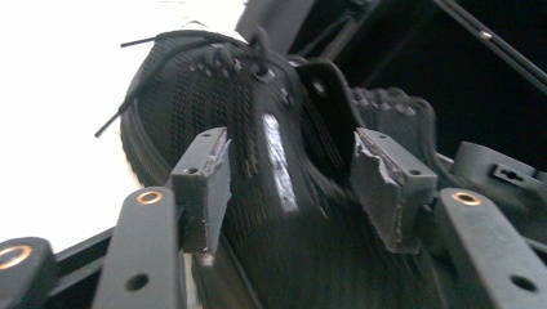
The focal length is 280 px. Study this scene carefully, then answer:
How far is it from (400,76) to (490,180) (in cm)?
115.6

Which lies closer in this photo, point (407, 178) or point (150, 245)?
point (150, 245)

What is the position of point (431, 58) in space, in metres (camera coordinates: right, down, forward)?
(0.615, -0.376, 1.083)

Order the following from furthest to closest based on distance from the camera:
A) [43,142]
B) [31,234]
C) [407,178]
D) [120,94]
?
[120,94]
[43,142]
[31,234]
[407,178]

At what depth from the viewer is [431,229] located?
78 mm

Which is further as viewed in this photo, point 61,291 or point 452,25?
point 452,25

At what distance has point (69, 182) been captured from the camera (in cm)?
32.5

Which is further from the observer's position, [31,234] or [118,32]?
[118,32]

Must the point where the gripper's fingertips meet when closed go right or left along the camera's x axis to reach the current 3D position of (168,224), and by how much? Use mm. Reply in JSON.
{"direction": "left", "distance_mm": 35}

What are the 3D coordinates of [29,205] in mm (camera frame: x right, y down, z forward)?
(-257, 53, 292)

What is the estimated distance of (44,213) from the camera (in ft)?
0.97

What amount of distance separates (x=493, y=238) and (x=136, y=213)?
0.08 metres

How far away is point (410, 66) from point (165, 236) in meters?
1.30

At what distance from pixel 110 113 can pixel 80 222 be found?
0.17 m

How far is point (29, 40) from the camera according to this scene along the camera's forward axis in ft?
1.36

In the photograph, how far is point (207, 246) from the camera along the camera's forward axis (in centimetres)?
8.7

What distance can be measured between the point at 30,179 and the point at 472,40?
1.24 metres

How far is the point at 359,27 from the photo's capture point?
142.4 centimetres

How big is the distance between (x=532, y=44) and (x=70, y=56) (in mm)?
1168

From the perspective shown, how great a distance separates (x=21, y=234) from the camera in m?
0.27

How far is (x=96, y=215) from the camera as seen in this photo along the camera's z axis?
31.9 centimetres

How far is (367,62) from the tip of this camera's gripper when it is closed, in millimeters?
1398

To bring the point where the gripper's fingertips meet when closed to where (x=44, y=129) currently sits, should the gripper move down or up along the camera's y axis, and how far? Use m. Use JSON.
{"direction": "up", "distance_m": 0.034}

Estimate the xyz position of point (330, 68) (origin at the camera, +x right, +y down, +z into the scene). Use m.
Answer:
(0.048, -0.072, 0.234)

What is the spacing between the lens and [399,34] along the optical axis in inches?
46.59

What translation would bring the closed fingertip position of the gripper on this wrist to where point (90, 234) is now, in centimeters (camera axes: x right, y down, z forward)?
(-21.0, 8.6, 19.3)

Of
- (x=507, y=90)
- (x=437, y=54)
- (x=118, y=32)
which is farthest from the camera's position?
(x=437, y=54)
